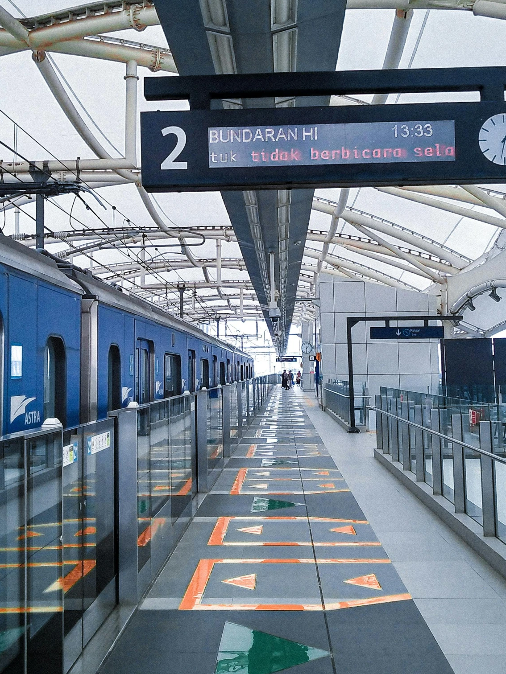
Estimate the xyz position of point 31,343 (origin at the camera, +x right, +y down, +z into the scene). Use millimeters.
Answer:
(-2249, 70, 6970)

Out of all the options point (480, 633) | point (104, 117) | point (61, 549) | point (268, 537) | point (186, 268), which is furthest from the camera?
point (186, 268)

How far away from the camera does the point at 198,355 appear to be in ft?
70.0

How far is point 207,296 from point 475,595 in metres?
50.6

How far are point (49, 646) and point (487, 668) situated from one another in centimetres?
257

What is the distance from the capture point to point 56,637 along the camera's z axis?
3567 millimetres

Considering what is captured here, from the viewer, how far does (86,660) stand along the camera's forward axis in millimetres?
4207

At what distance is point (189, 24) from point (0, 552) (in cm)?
478

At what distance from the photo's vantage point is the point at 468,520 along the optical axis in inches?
298

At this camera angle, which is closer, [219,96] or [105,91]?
[219,96]

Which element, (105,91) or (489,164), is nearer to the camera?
(489,164)

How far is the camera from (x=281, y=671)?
418cm

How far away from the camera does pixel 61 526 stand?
381cm

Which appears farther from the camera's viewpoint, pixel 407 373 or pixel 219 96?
pixel 407 373

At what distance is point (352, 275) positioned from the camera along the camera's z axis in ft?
144

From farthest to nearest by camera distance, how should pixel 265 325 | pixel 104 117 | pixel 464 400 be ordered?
pixel 265 325, pixel 104 117, pixel 464 400

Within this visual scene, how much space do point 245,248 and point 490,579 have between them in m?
12.5

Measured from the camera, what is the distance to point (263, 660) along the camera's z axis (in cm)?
432

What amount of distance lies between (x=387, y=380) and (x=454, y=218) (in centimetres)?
903

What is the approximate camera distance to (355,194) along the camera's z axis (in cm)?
2632

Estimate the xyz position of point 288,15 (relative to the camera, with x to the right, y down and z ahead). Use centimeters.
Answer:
(29, -274, 599)

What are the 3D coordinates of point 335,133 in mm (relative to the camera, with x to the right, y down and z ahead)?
(626, -1558, 5381)

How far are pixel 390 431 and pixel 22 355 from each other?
828 cm
